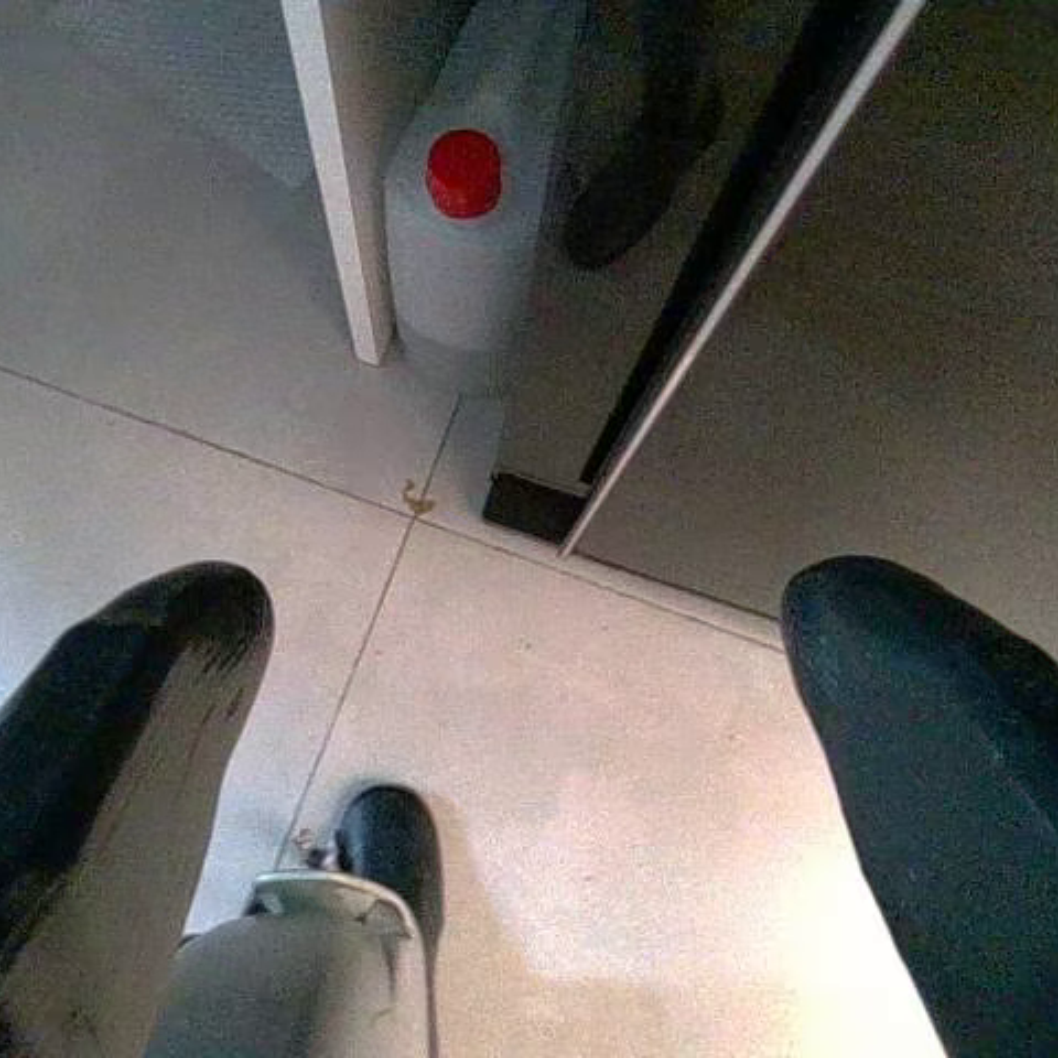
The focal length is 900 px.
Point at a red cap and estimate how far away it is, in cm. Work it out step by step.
Location: (461, 166)
Opposite edges: (463, 131), (463, 217)
Size in pixels = 217 − 131 = 86 px
Physical size ≈ 4.2 cm
Distance = focal length × physical size ÷ size in pixels = 900 × 4.2 ÷ 86 = 44.0 cm
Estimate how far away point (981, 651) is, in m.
0.07
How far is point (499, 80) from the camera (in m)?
0.47
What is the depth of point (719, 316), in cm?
27.9
